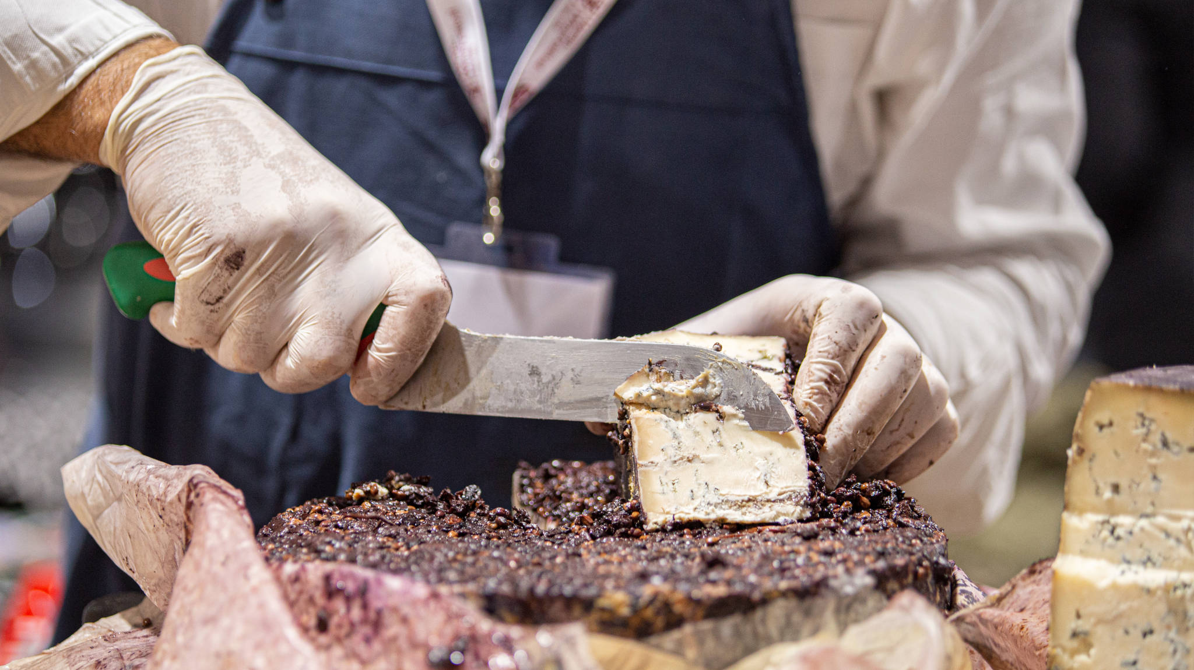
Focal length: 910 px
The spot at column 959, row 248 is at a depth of 577 mm.
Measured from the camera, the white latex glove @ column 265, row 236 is 354 mm away.
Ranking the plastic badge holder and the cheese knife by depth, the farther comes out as the plastic badge holder.
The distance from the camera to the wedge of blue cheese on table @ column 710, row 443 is 325 mm.
